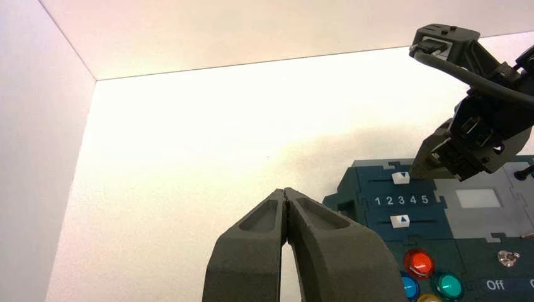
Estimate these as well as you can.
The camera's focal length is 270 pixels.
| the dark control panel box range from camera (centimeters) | 32.1 |
